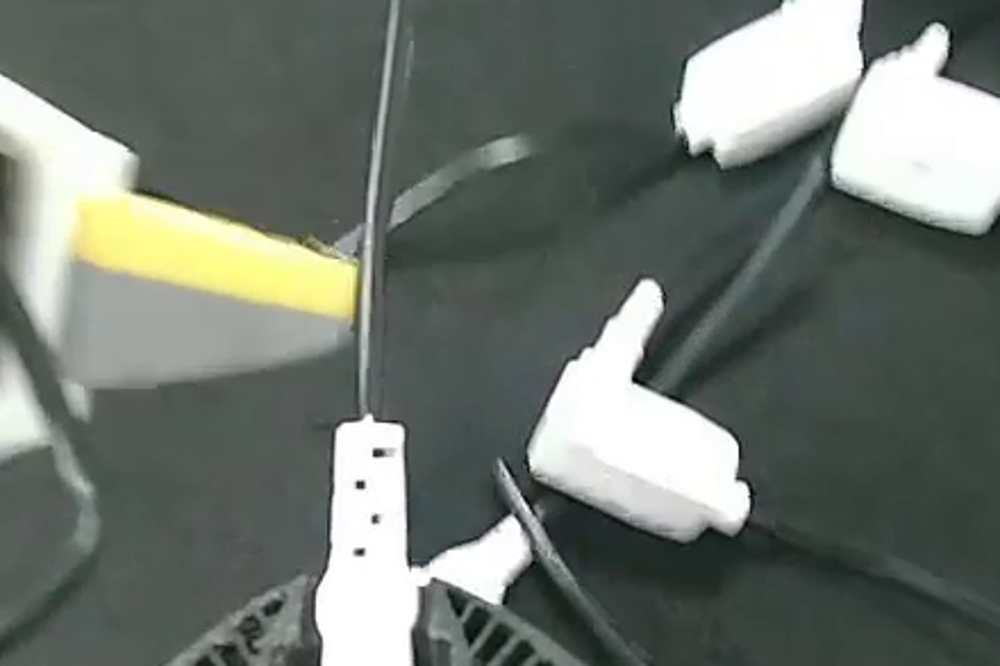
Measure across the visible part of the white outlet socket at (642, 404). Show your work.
Actual size ~ 5.0 cm
Edge pixels: (565, 366), (740, 453)
Size in the image = sqrt((740 - 565)**2 + (453 - 366)**2) = 195 px
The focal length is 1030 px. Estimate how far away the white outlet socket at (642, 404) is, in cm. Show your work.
Depth = focal length * actual size / size in the image = 1030 * 5.0 / 195 = 26.4 cm
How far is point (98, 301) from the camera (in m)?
0.14
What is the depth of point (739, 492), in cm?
26.7
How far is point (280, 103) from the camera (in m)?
0.36
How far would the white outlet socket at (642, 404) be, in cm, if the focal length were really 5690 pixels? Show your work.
Depth = focal length * actual size / size in the image = 5690 * 5.0 / 195 = 145.9 cm
